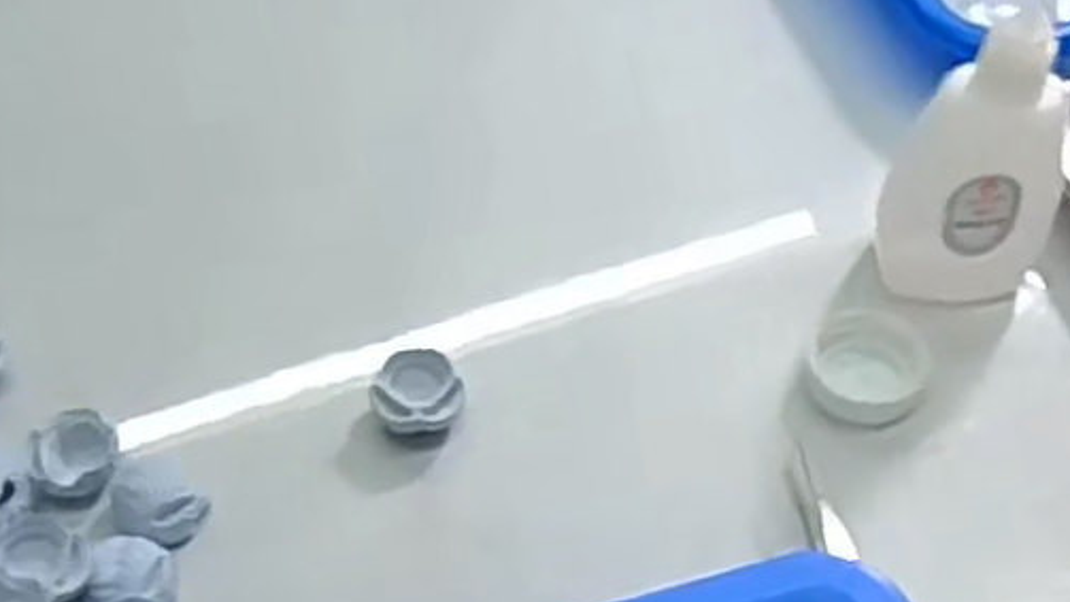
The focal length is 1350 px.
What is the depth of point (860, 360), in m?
0.351
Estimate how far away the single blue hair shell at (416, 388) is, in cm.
35.6
